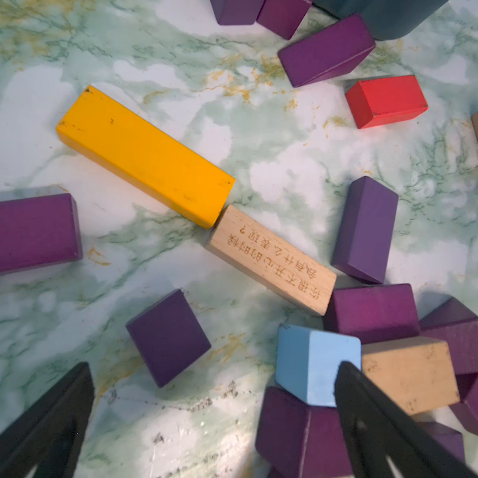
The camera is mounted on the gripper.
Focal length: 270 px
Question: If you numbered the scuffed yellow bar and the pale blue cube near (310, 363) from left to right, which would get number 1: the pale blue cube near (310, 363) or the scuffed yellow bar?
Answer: the scuffed yellow bar

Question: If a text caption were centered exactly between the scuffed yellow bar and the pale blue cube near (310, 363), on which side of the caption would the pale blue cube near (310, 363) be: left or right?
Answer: right

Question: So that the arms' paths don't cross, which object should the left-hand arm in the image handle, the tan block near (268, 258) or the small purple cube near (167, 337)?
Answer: the small purple cube

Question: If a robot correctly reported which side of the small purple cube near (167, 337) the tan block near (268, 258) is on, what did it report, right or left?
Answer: right

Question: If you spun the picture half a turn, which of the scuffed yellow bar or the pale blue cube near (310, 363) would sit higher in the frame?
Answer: the pale blue cube

